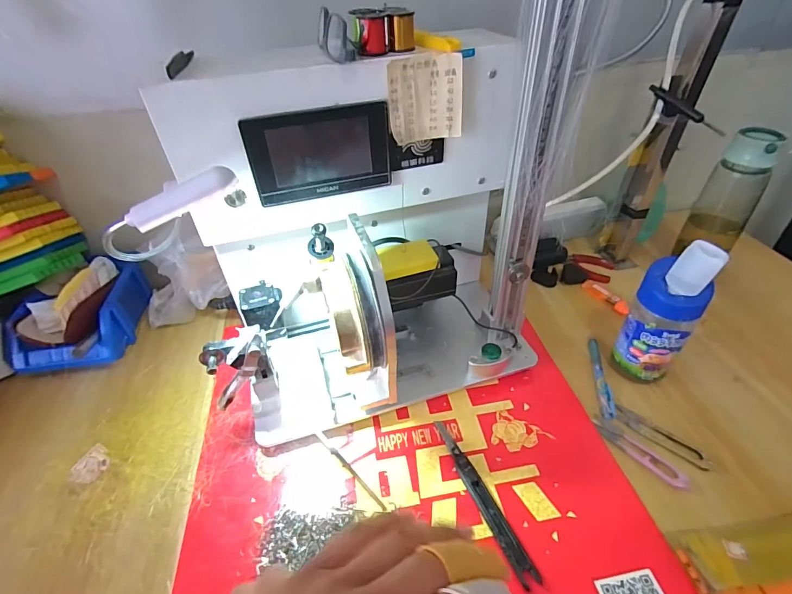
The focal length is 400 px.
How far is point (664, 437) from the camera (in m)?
0.438
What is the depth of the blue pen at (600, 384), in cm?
49.9
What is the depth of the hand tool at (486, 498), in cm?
40.3
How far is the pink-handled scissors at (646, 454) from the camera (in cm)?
43.3
